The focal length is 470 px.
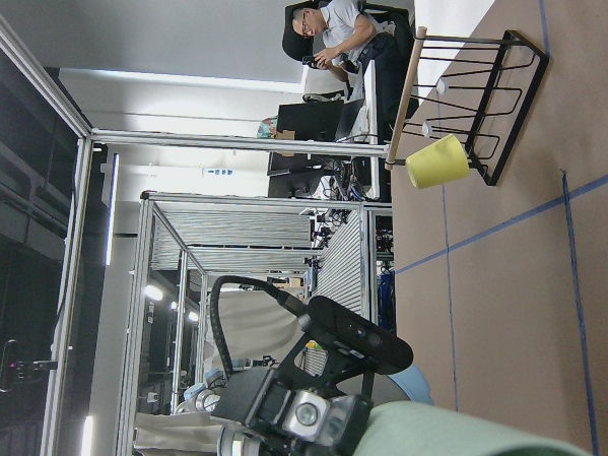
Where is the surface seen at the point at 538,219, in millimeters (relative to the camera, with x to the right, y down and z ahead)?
(342, -12, 679)

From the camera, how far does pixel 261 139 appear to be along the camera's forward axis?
1361mm

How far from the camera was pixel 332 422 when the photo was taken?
0.693 feet

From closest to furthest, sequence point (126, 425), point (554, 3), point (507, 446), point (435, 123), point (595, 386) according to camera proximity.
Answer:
point (507, 446) < point (595, 386) < point (554, 3) < point (435, 123) < point (126, 425)

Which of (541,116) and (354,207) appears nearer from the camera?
(541,116)

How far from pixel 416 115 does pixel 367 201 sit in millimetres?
817

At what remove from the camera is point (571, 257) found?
23.85 inches

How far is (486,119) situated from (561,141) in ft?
0.763

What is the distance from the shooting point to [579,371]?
0.585 meters

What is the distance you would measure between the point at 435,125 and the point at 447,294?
39.4cm

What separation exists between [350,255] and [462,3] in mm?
1236

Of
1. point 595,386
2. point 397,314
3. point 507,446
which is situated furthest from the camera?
point 397,314

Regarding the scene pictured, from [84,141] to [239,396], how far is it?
127.3 cm

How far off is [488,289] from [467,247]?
11.4 centimetres

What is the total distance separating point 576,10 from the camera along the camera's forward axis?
0.605 m

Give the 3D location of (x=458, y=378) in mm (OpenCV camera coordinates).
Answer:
(310, 302, 940)

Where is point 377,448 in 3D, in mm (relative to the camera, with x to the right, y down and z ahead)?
(28, 85, 181)

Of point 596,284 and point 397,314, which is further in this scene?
point 397,314

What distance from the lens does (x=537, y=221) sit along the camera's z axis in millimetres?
682

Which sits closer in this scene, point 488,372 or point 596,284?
point 596,284

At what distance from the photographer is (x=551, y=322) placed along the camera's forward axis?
644mm

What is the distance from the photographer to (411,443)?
6.46 inches

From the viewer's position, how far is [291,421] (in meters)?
0.227
